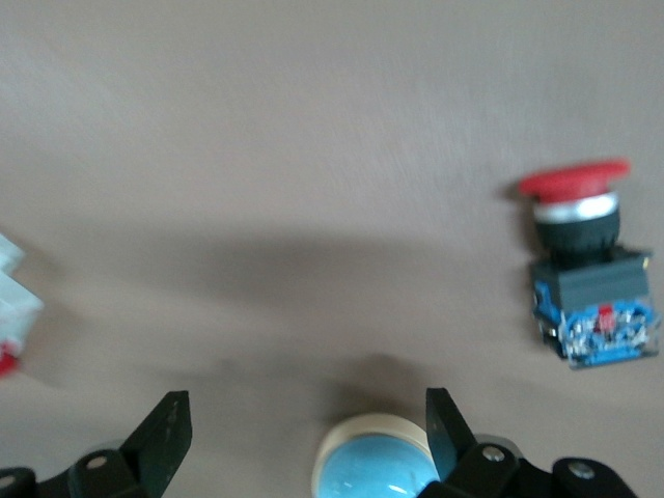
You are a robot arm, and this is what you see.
From the wrist camera view, how far is the light blue bell @ (378, 465) from the fingertips, in inches? Round it. about 2 in
